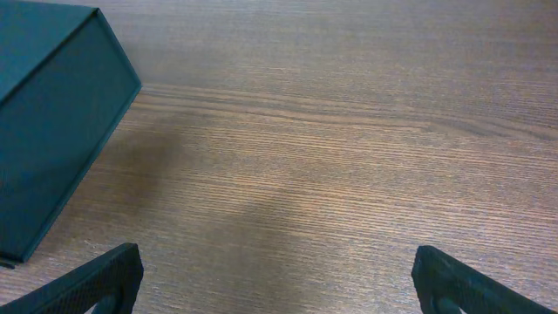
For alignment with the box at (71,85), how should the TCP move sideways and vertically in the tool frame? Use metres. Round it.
left: 0.15 m / up: 0.03 m
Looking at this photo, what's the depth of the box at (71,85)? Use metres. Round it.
about 0.21 m
